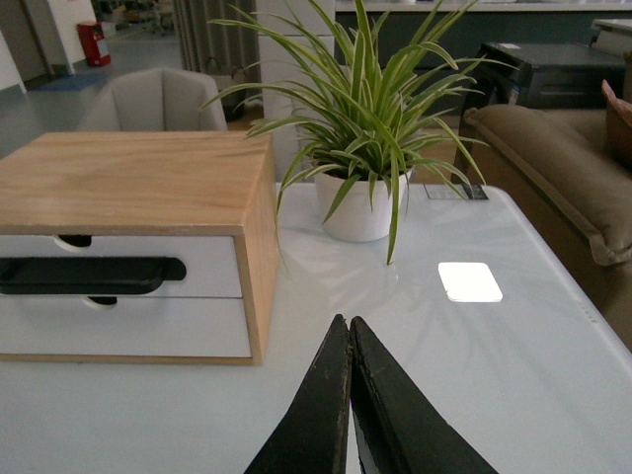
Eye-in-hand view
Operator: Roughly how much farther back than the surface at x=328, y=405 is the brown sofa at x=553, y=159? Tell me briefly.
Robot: Roughly 111 centimeters farther from the camera.
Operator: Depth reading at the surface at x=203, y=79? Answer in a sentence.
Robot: It's 121 centimeters away.
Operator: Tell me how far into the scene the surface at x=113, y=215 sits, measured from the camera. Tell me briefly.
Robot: Estimated at 39 centimeters.
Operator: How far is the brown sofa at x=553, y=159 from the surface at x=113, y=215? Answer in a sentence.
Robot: That's roughly 123 centimeters.
